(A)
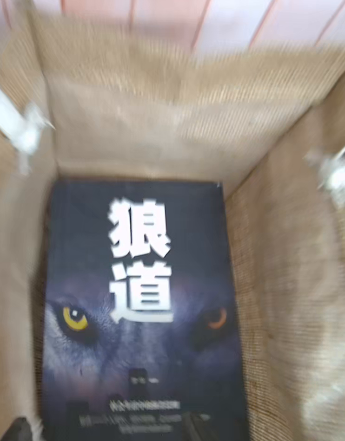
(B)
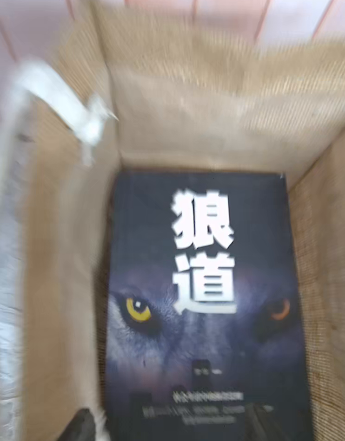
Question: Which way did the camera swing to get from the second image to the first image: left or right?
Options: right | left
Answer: right

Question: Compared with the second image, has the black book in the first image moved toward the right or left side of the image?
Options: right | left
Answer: left

